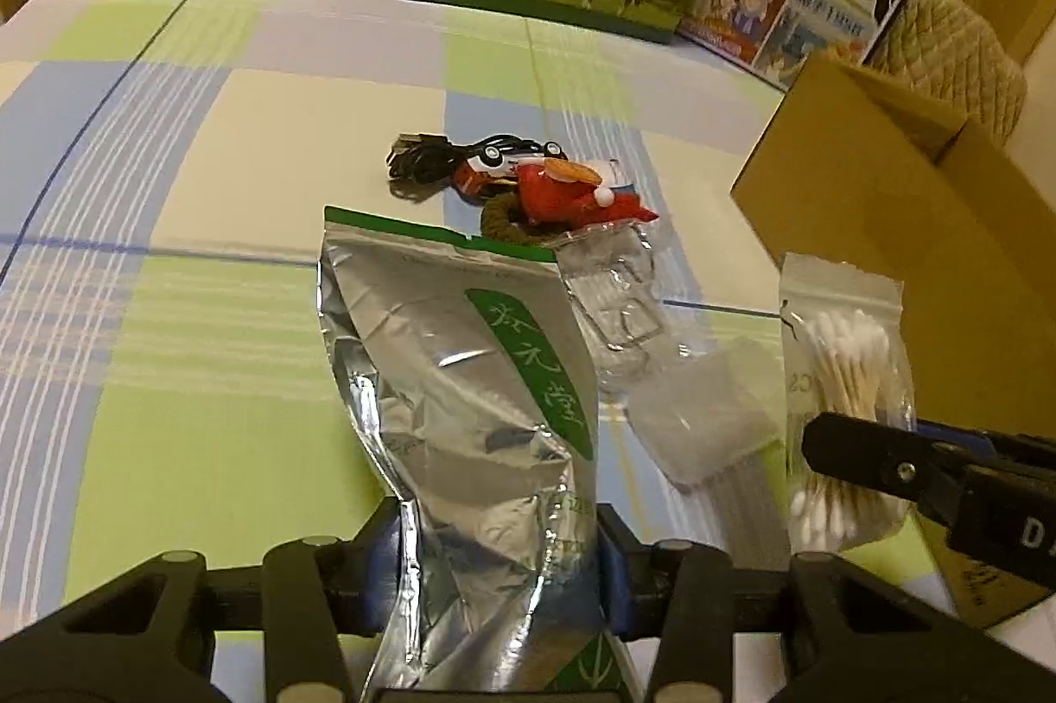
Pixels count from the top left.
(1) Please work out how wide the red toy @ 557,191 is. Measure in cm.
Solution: About 2.8 cm
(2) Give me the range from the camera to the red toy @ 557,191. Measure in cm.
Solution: About 30.4 cm
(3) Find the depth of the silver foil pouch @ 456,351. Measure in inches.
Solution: About 5.8 in
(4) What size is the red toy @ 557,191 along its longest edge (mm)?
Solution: About 62 mm
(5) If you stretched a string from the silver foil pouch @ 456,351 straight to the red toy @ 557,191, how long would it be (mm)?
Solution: About 180 mm
